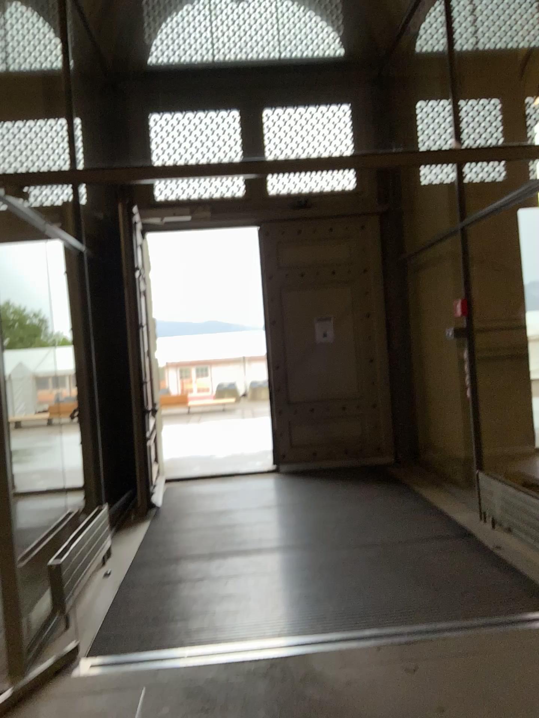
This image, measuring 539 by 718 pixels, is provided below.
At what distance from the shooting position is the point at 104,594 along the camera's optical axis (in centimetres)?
375

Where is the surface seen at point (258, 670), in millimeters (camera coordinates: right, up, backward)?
(-55, -1404, -2697)

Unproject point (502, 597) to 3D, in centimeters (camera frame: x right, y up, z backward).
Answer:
(126, -131, -327)

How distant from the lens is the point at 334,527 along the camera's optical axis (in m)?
4.73

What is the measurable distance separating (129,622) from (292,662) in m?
1.05

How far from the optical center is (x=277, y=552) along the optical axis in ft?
13.9

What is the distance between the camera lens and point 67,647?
121 inches

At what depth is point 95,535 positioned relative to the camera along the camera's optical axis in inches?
160

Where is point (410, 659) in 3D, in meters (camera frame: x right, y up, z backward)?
(0.62, -1.35, -2.69)

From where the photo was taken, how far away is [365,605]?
3.28m

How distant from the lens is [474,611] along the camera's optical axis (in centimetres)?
311

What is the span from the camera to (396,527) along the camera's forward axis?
462cm

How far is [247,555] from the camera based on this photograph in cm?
423

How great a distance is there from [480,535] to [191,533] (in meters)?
2.21
